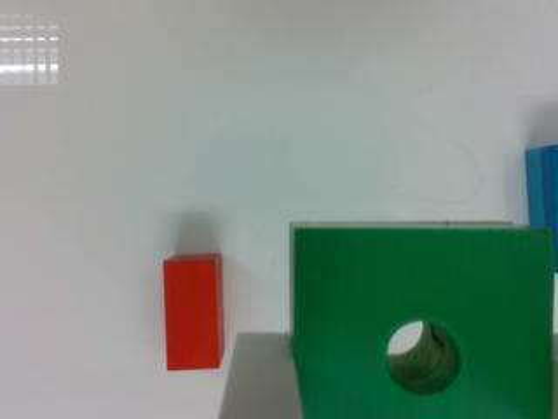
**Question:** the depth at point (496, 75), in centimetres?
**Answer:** 31.1 centimetres.

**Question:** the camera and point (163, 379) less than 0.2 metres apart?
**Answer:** No.

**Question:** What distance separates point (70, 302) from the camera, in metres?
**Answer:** 0.314 metres.

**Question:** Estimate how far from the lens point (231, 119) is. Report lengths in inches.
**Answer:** 12.2 inches.

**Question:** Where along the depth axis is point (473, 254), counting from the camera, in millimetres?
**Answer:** 106 millimetres.

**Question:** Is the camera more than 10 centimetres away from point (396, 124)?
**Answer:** Yes.

